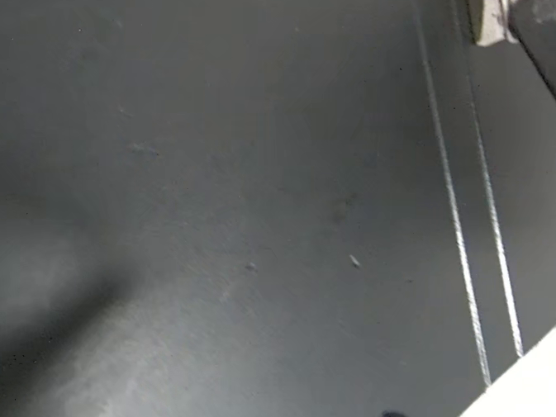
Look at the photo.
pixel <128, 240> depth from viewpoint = 12.5 centimetres
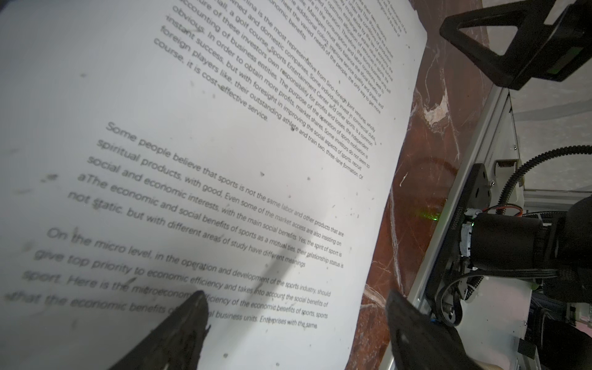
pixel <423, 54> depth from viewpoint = 20.8 centimetres
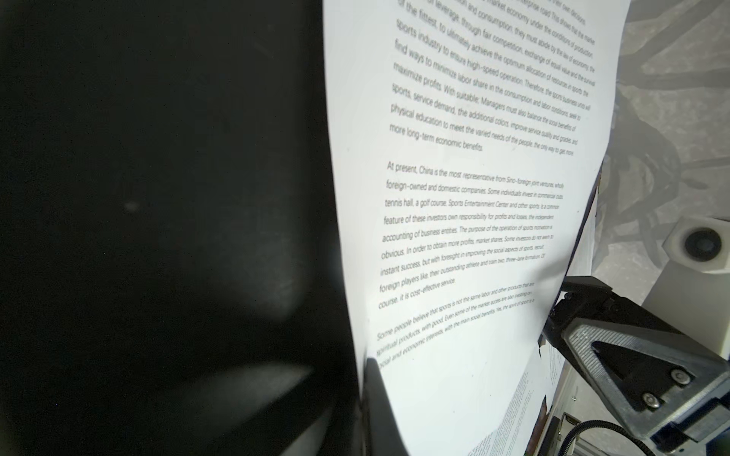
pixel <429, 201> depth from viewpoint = 10.5 centimetres
